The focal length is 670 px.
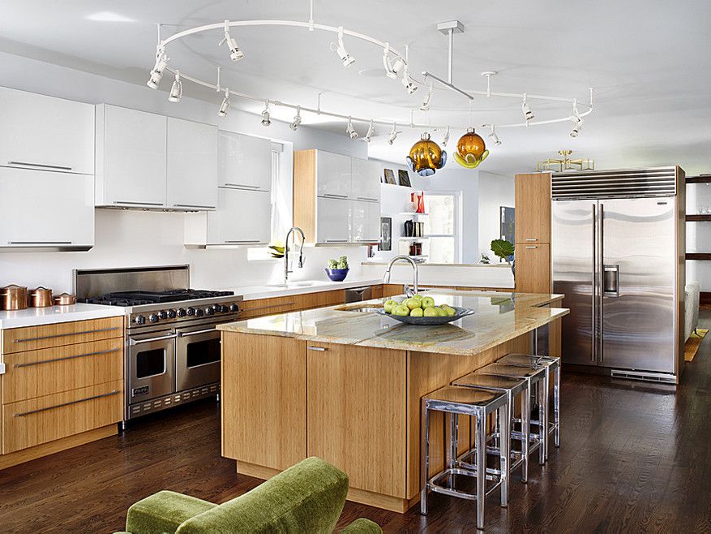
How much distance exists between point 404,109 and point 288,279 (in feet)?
6.83

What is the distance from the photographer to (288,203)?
7.02 m

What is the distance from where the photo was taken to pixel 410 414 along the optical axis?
3.17 m

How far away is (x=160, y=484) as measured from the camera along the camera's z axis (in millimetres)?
3603

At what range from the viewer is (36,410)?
13.2 ft

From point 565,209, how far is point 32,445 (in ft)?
16.5

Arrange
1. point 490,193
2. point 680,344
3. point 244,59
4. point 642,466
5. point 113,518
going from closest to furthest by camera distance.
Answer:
point 113,518 → point 642,466 → point 244,59 → point 680,344 → point 490,193

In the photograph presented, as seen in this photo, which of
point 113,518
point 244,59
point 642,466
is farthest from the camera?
point 244,59

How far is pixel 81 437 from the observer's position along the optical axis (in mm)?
4352

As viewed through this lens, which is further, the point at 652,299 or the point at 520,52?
the point at 652,299

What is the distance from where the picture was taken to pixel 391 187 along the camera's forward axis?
32.4 feet

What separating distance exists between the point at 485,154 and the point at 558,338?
2952 mm

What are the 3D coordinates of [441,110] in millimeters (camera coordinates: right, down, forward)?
(800, -1455, 6261)

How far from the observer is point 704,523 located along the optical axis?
3127 mm

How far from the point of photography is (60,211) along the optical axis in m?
4.47

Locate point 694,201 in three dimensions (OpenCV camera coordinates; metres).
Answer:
(5.96, -1.15, 11.90)

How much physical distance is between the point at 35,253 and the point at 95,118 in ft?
3.41

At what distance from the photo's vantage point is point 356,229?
24.6 feet

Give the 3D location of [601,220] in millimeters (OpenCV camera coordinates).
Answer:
(2341, -445, 6433)

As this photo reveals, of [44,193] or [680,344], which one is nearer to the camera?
[44,193]

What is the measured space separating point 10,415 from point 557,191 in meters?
5.10

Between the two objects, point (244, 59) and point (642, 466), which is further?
point (244, 59)

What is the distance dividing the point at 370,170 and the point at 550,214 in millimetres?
2112
